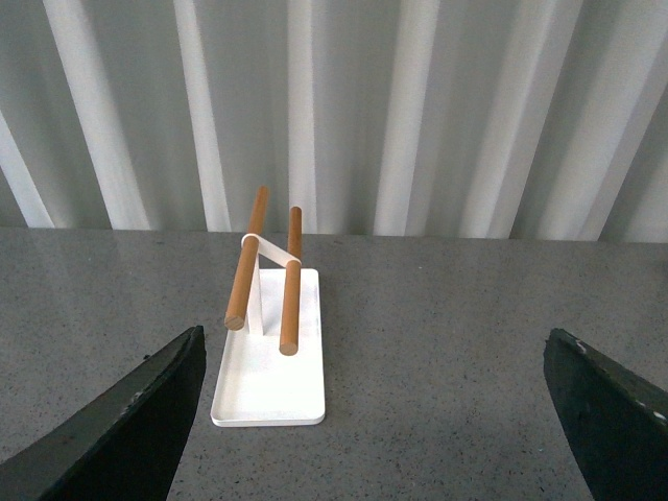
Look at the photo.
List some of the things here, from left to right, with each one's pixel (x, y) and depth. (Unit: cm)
- white wooden rack stand: [271, 372], 44.4 cm
- white curtain: [542, 119], 62.2 cm

